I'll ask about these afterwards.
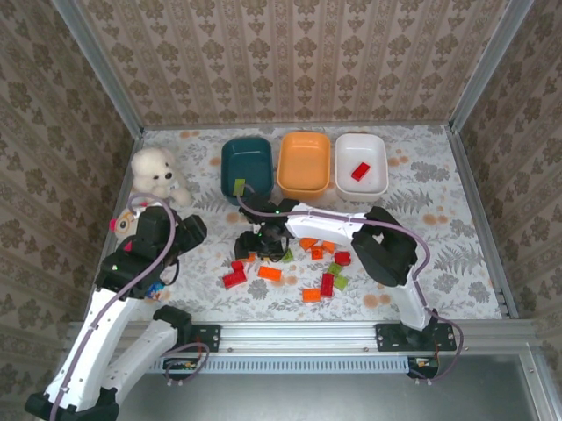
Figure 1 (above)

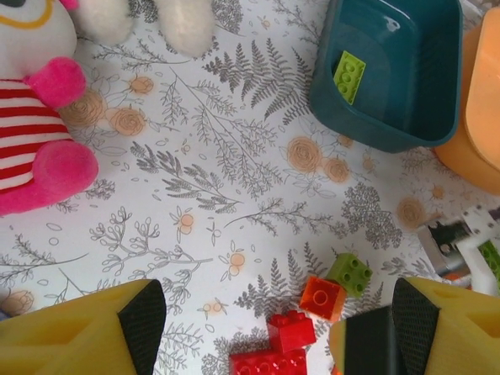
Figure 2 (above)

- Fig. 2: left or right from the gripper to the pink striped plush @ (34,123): left
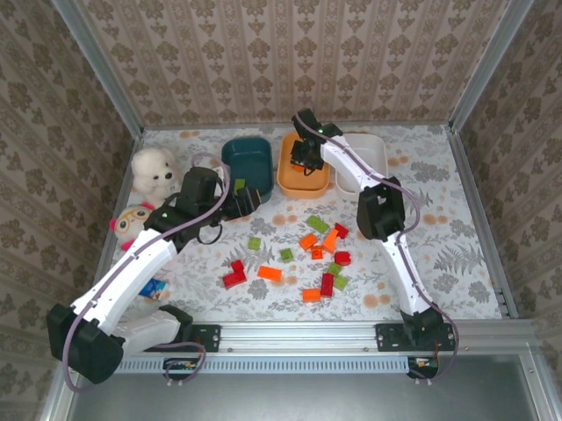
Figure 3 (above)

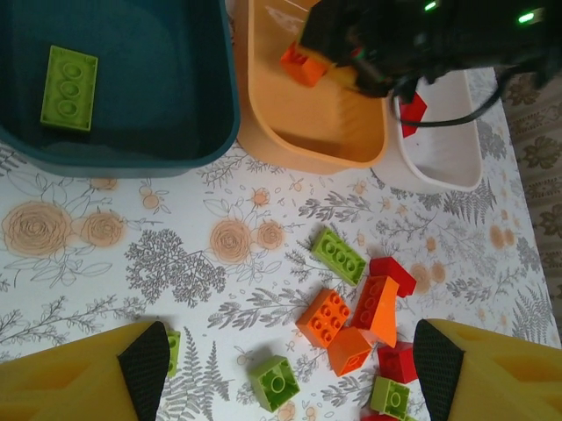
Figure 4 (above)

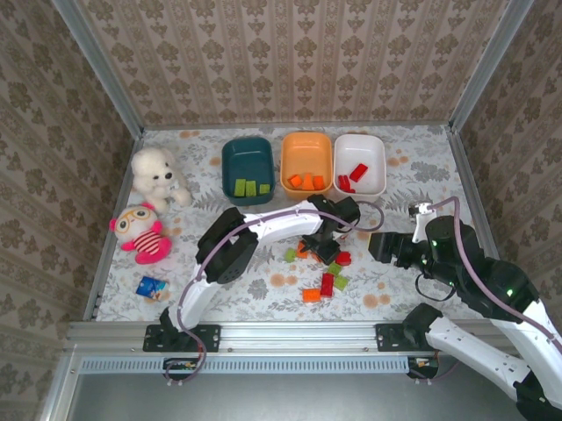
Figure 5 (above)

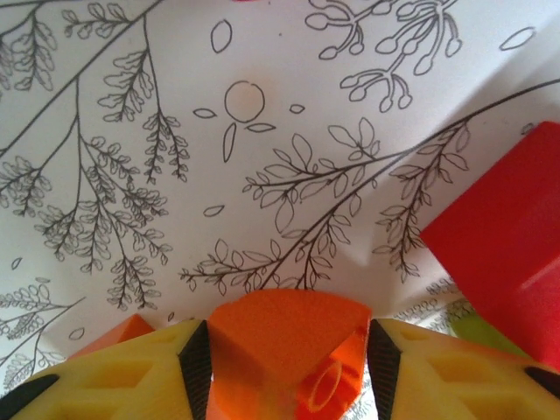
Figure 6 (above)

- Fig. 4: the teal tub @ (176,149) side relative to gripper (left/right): left
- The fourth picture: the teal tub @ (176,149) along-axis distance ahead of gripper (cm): 22.6
